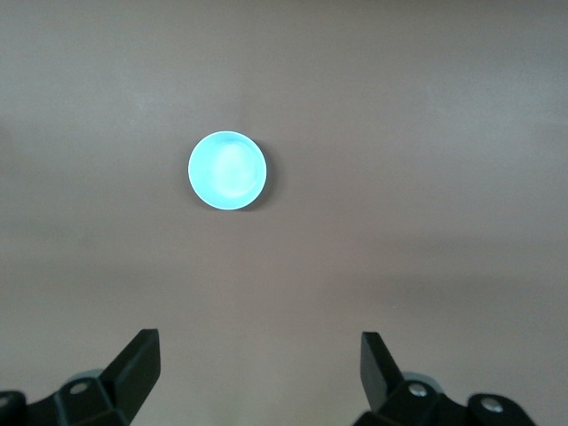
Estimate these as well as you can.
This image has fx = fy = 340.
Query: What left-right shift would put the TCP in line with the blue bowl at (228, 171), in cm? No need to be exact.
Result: About 8 cm left.
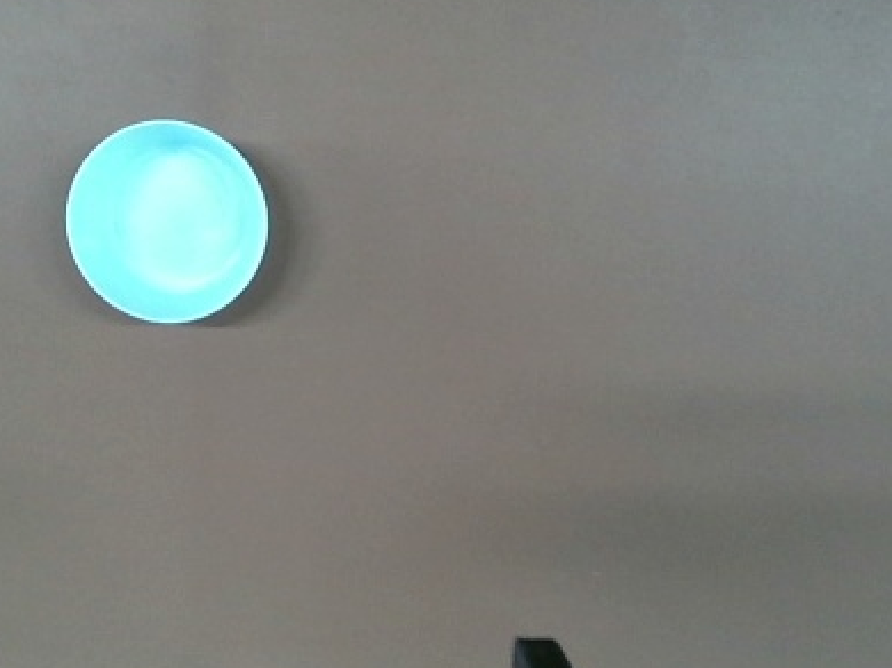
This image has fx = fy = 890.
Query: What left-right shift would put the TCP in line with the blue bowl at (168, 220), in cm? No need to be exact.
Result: About 8 cm left.
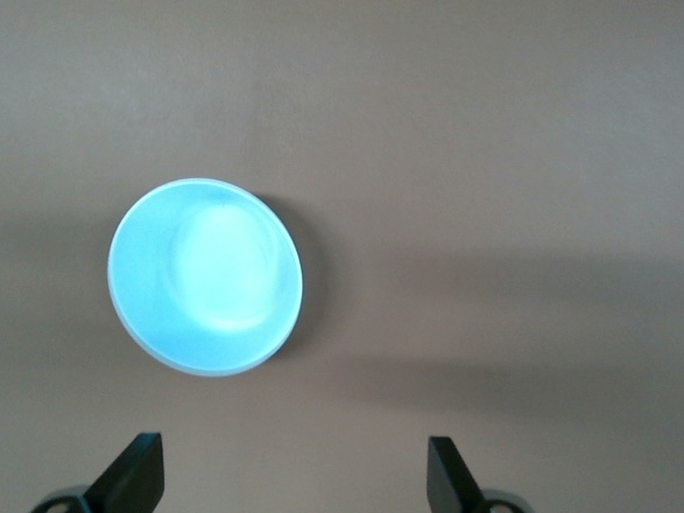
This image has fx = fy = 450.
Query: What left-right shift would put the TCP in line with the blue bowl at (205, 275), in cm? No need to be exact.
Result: About 7 cm left.
